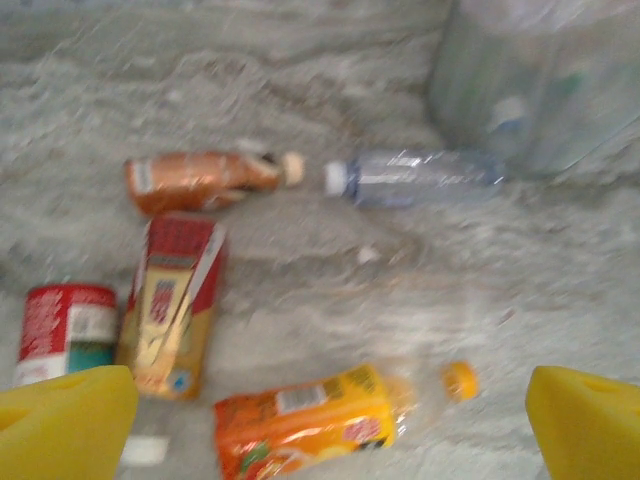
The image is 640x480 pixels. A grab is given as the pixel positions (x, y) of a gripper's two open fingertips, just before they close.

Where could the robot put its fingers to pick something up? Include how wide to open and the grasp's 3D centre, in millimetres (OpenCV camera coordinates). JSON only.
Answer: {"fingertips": [[443, 357], [457, 409]], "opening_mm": 43, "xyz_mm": [107, 122, 334]}

